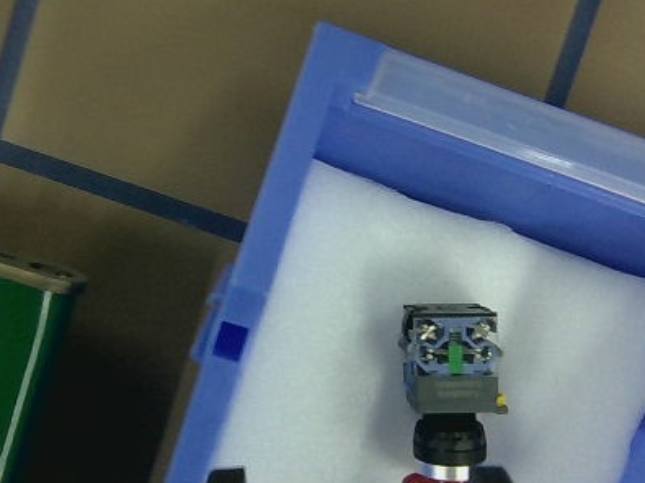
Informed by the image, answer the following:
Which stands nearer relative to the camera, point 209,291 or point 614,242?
point 614,242

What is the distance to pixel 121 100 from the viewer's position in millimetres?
338

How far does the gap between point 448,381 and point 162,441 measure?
5.55 inches

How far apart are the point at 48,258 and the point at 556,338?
0.229 metres

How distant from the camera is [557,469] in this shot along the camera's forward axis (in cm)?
34.0

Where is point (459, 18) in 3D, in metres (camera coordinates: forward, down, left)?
(0.344, -0.100, -0.062)

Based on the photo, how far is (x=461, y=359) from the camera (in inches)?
11.82

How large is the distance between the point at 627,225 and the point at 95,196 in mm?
226

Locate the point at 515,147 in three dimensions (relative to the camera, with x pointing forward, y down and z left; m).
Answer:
(0.285, -0.035, -0.072)

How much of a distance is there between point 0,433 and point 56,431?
0.235 feet

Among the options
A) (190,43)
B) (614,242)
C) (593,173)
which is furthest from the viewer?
(190,43)

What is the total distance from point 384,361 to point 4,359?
6.06 inches

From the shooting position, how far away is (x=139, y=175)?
0.341 metres

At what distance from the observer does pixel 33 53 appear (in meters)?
0.333

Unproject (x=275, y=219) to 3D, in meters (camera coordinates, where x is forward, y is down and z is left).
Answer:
(0.228, -0.007, 0.014)

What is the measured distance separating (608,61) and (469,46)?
2.53 inches

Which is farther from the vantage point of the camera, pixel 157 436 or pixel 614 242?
pixel 157 436

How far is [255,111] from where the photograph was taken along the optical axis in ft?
1.122

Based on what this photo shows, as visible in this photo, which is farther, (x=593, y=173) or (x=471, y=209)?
(x=471, y=209)

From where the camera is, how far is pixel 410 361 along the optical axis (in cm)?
30.6

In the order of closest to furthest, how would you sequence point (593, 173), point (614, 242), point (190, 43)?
point (593, 173) < point (614, 242) < point (190, 43)

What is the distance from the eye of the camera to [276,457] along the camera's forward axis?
0.331 m

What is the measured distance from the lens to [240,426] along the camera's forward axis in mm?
328
